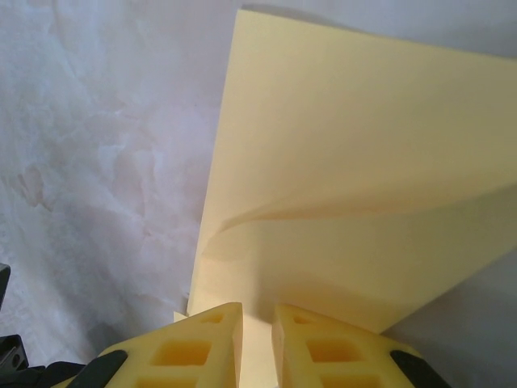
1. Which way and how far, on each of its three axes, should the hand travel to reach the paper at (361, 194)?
Right 2.2 centimeters, up 4.2 centimeters, back 0.5 centimeters
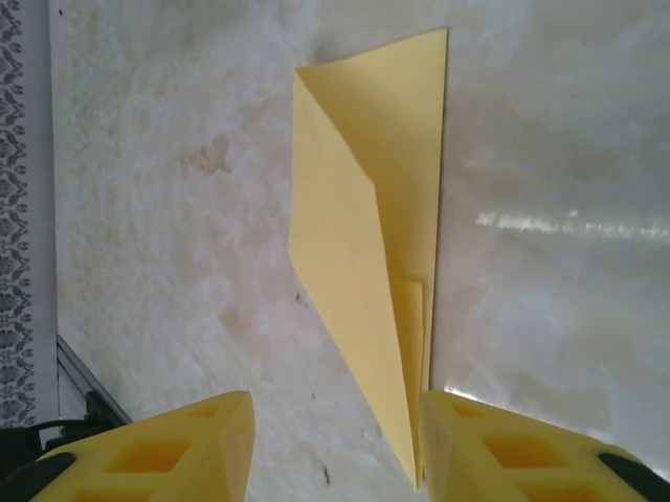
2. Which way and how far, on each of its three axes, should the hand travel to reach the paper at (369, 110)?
Right 1.5 centimeters, up 5.0 centimeters, forward 13.2 centimeters
